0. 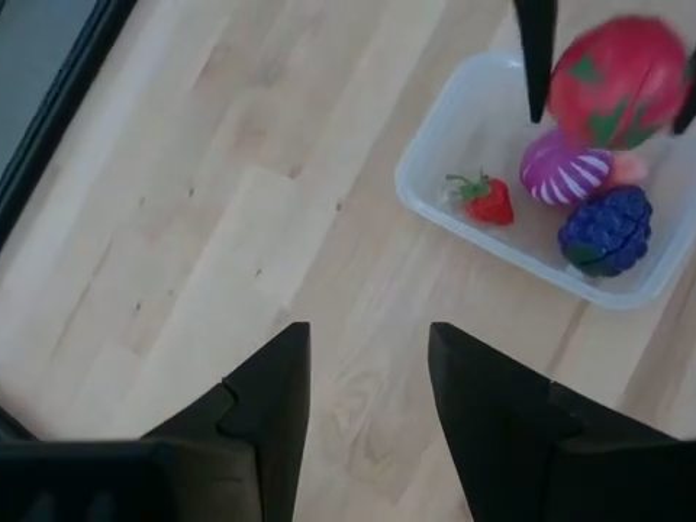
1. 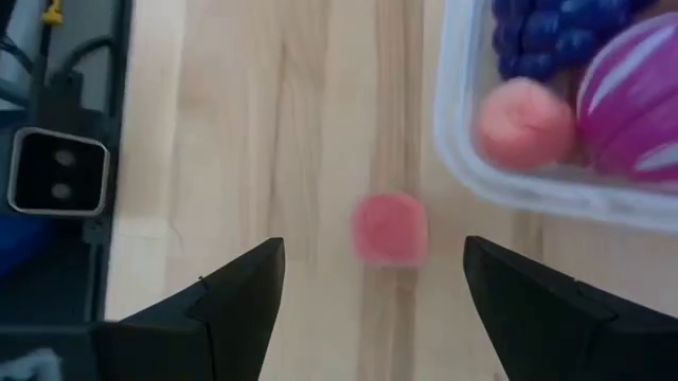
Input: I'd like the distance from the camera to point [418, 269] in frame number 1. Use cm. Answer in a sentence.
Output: It's roughly 14.6 centimetres from the lens.
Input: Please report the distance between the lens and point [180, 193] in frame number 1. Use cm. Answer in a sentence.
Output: I'd estimate 19.4 centimetres.
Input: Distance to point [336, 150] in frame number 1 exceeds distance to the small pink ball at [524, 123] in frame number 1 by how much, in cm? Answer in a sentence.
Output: That's about 5.5 centimetres.
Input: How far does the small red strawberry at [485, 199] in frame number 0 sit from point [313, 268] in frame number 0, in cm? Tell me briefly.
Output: About 13.9 centimetres, straight-line.
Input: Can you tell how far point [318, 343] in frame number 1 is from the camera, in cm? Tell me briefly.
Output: 15.9 centimetres or so.
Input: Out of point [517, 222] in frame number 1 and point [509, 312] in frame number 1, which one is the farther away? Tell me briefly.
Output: Point [517, 222] in frame number 1.
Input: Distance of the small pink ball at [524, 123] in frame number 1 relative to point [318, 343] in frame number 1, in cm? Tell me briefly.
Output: About 12.6 centimetres apart.
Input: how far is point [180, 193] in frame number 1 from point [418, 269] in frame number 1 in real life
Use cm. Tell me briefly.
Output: Best guess: 13.7 centimetres.
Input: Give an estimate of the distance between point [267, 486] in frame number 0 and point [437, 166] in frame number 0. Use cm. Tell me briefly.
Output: roughly 33.0 centimetres
